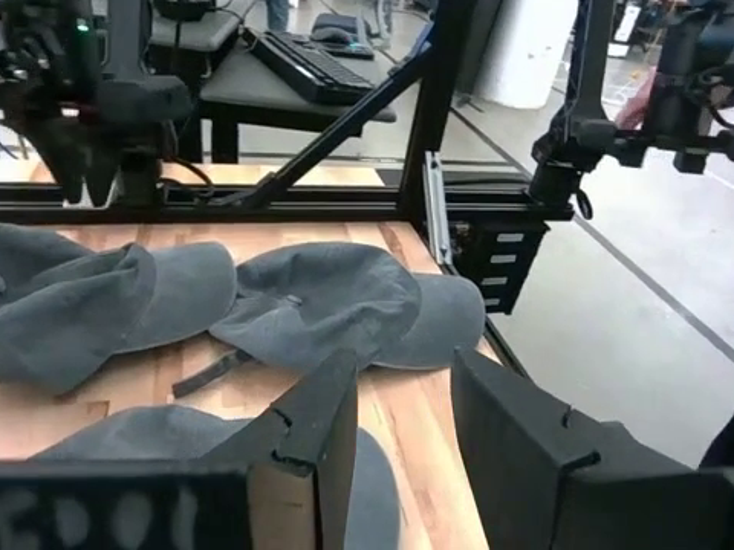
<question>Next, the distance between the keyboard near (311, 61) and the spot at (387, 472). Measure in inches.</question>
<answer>33.9in.</answer>
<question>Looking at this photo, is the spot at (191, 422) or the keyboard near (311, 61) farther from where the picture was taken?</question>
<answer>The keyboard near (311, 61).</answer>
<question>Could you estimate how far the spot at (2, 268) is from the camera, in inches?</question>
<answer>16.9in.</answer>
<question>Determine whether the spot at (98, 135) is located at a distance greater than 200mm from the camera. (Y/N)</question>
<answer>Y.</answer>
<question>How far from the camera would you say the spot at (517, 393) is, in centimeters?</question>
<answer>8.0cm.</answer>
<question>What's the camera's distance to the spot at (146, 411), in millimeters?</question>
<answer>354mm.</answer>
